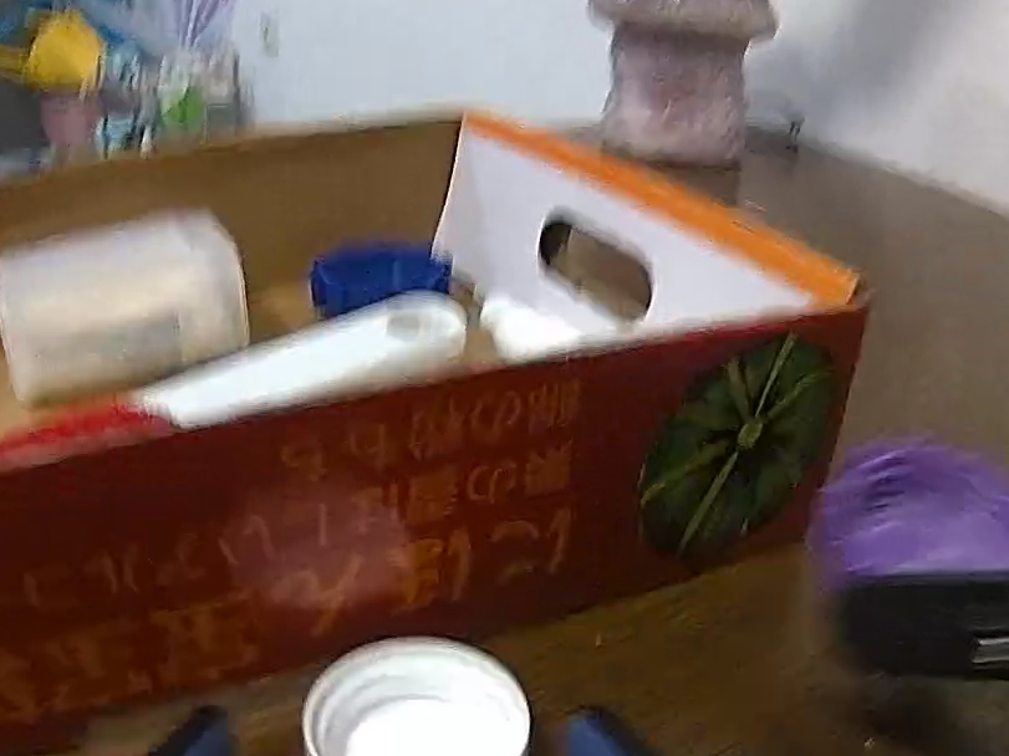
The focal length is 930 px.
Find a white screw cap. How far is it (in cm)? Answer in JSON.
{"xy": [417, 751], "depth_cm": 16.3}
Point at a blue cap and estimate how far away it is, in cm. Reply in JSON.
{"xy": [380, 279], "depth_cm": 34.2}
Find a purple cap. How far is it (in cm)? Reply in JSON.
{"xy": [937, 509], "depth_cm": 17.4}
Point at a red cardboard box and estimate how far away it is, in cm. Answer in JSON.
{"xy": [159, 590], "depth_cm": 16.1}
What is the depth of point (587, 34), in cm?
96.1
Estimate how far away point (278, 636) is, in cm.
17.9
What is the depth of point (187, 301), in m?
0.296
